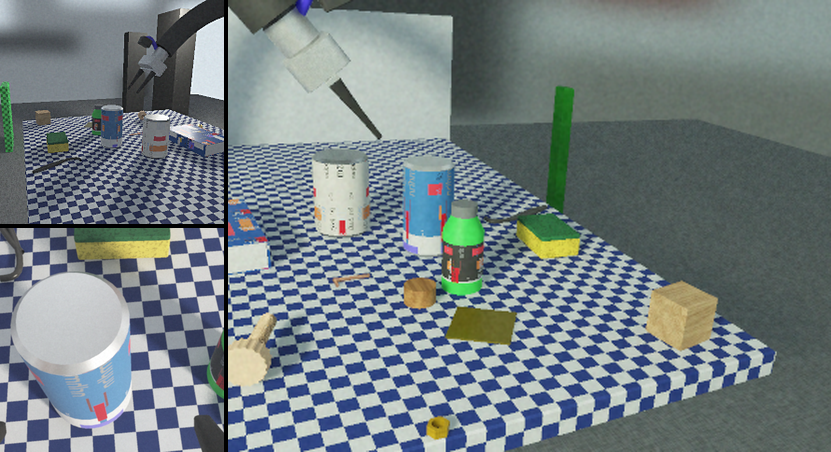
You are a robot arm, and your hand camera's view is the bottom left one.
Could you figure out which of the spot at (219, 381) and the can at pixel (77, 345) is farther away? The spot at (219, 381), it's more distant.
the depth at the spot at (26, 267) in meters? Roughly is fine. Somewhere near 0.38 metres.
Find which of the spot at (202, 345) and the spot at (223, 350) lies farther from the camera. Probably the spot at (202, 345).
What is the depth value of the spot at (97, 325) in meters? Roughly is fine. It's 0.21 metres away.
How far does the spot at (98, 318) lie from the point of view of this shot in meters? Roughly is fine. The depth is 0.21 metres.
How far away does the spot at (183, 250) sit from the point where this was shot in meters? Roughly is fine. Its depth is about 0.38 metres.
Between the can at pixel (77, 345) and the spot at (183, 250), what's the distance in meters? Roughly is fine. 0.22 metres or so.
